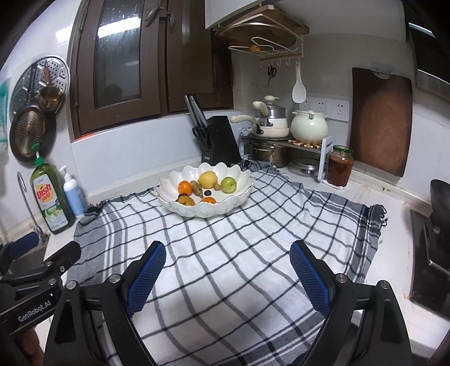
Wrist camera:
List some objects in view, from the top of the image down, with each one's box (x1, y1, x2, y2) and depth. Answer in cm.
1. cream ceramic pot: [291, 111, 328, 144]; 57.7 cm
2. white saucepan: [230, 115, 290, 138]; 68.8 cm
3. black knife block: [201, 116, 242, 167]; 66.9 cm
4. glass jar: [327, 145, 354, 187]; 51.8 cm
5. checkered cloth: [68, 161, 386, 366]; 25.3 cm
6. white scalloped bowl: [155, 162, 255, 218]; 50.6 cm
7. yellow pear: [197, 171, 218, 189]; 55.2 cm
8. green apple: [220, 177, 237, 194]; 52.0 cm
9. orange fruit: [178, 180, 193, 196]; 51.2 cm

